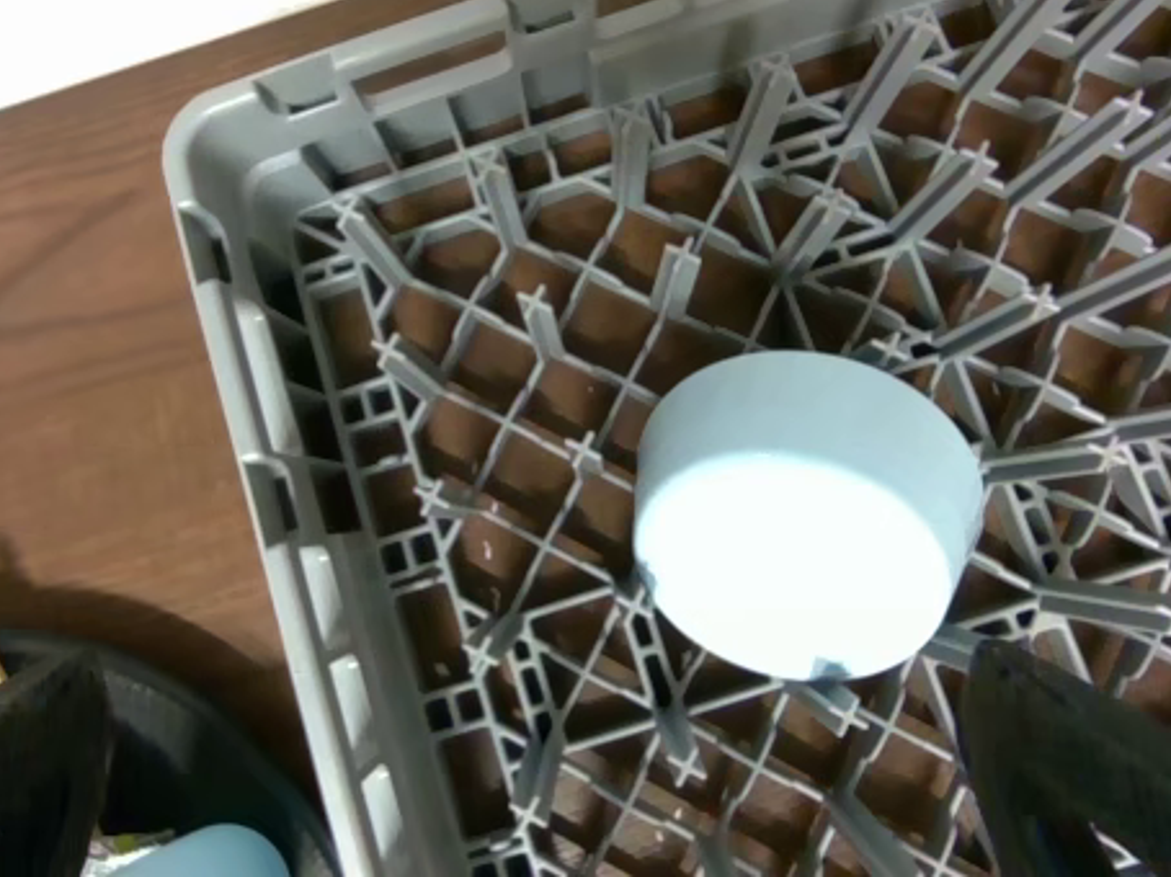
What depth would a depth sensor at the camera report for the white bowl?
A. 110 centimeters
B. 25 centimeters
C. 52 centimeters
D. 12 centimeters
B.

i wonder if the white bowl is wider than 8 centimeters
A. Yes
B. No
A.

